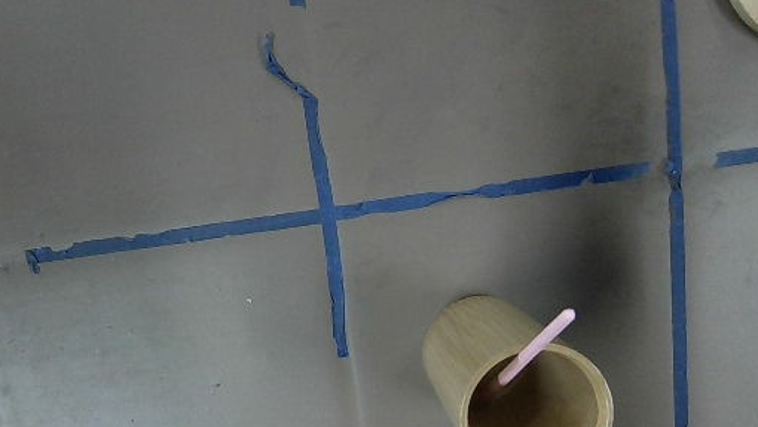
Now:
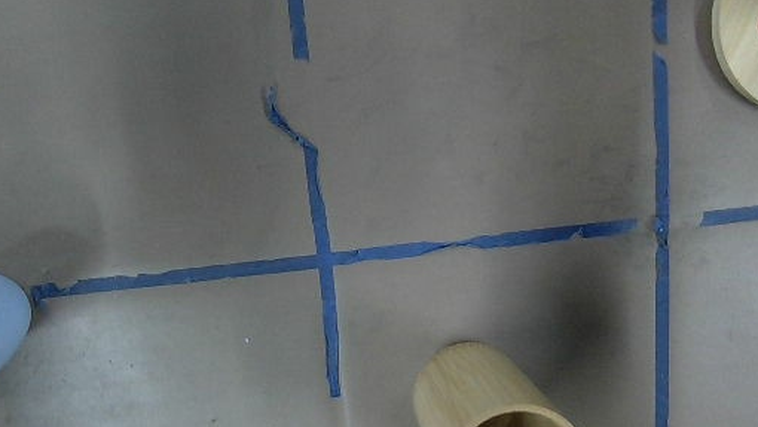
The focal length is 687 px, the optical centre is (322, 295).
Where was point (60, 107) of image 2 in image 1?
[50, 63]
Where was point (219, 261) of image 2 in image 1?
[219, 218]
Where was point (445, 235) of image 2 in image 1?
[451, 185]
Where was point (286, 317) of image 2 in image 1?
[289, 275]
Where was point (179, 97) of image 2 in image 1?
[172, 48]
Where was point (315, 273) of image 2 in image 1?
[318, 228]
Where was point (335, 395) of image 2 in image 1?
[342, 354]
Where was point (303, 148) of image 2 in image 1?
[303, 98]
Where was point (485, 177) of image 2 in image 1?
[490, 123]
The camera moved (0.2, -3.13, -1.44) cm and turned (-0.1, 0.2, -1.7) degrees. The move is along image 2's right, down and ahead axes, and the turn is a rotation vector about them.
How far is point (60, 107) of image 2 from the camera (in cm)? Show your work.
In image 1: (50, 63)
Lens distortion: small
Corrected for the turn = (50, 63) rotated by (0.1, -0.2, 1.7) degrees = (54, 53)
Parallax in y = 53 − 107 = -54 px
Pixels from centre = 53 − 295 = -242 px
Depth = (focal length × move down − pixels from centre × move ahead) ÷ parallax = (687 × (-3.13) − (-242) × (-1.44)) ÷ (-54) = (-2150.31 − 348.48) ÷ (-54) = -2498.79 ÷ (-54) = 46.3 cm
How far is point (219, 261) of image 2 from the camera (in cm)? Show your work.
In image 1: (219, 218)
Lens distortion: small
Corrected for the turn = (219, 218) rotated by (0.1, -0.2, 1.7) degrees = (219, 214)
Parallax in y = 214 − 261 = -47 px
Pixels from centre = 214 − 295 = -81 px
Depth = (focal length × move down − pixels from centre × move ahead) ÷ parallax = (687 × (-3.13) − (-81) × (-1.44)) ÷ (-47) = (-2150.31 − 116.64) ÷ (-47) = -2266.95 ÷ (-47) = 48.2 cm
